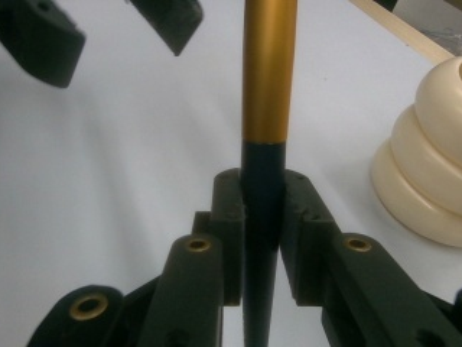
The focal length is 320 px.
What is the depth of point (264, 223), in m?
0.089
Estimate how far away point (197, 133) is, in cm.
27.1
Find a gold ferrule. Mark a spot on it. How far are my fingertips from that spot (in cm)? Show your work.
Where the fingertips would meet: at (253, 191), depth ~ 11.2 cm
Gold ferrule: at (270, 71), depth ~ 7.5 cm
Forward = object depth - fingertip depth = 7.5 - 11.2 = -3.7 cm
Right of the fingertips ~ 0.1 cm
Down from the fingertips ~ -3.1 cm
Straight-line distance = sqrt(forward**2 + right**2 + down**2) = sqrt((-3.7)**2 + 0.1**2 + (-3.1)**2) = 4.8 cm
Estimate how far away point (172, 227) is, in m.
0.212
